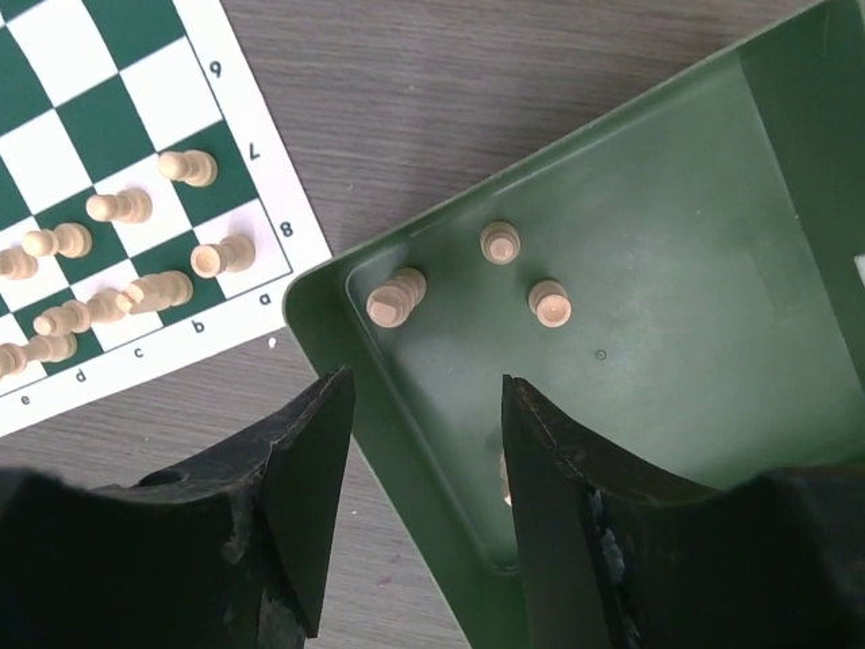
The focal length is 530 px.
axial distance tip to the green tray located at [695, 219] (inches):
3.7
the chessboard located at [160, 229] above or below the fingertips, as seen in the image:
above
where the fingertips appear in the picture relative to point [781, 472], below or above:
above
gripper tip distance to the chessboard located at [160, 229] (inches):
6.7
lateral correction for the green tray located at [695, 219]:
right
